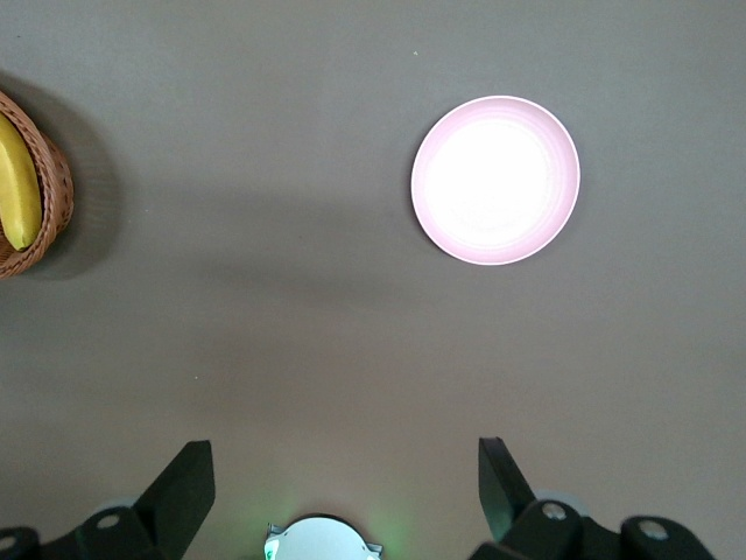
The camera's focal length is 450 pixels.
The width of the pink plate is 201 millimeters.
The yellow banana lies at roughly 541 millimeters from the camera.
